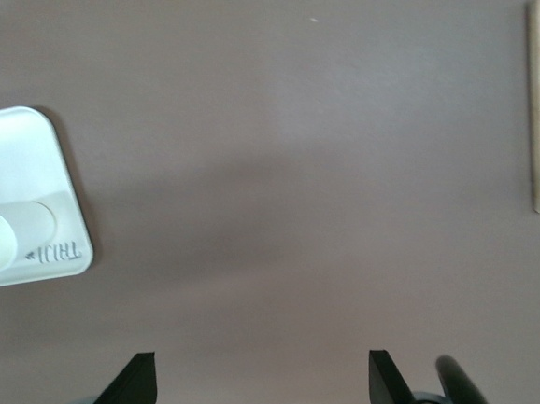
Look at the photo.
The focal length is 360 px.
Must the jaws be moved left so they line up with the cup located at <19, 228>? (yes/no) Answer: yes
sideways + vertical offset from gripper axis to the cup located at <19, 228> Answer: left 29.5 cm, up 2.7 cm
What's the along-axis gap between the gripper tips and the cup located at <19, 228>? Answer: 25.7 cm
